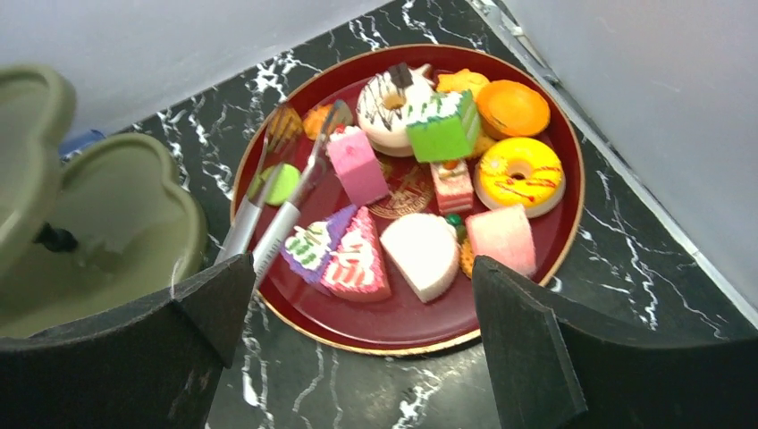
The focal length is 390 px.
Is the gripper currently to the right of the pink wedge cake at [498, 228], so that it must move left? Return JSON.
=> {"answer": false}
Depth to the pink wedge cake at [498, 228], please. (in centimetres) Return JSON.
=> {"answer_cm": 24.0}
